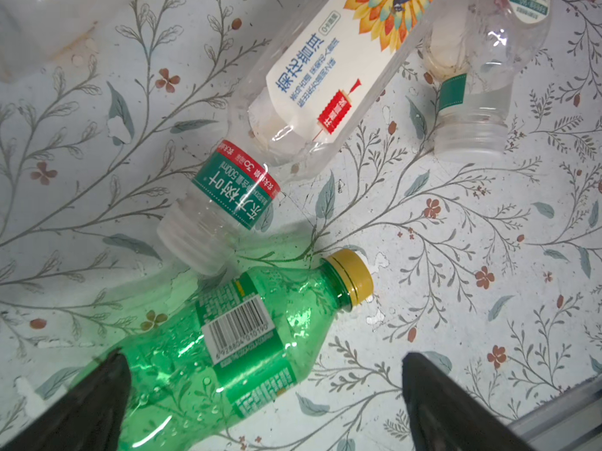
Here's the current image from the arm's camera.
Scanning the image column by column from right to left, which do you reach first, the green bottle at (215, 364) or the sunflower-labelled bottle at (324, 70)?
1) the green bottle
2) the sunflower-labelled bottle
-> 2) the sunflower-labelled bottle
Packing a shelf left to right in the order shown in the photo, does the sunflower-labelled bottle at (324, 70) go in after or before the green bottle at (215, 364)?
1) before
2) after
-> 2) after
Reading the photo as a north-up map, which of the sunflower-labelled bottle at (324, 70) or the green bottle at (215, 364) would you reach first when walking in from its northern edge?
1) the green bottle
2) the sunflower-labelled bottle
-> 2) the sunflower-labelled bottle
